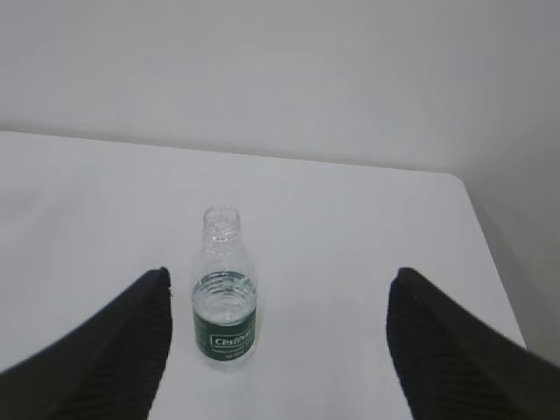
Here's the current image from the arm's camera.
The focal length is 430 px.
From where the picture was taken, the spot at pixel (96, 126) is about 28.7 inches away.
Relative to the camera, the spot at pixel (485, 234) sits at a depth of 30.8 inches.
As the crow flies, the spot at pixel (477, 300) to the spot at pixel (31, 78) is 28.1 inches.
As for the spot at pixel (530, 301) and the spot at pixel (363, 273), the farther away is the spot at pixel (530, 301).
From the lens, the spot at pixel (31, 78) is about 26.8 inches away.
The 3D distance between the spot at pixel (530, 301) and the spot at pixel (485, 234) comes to 8.0 inches.
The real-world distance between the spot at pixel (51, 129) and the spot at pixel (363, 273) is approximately 22.7 inches.
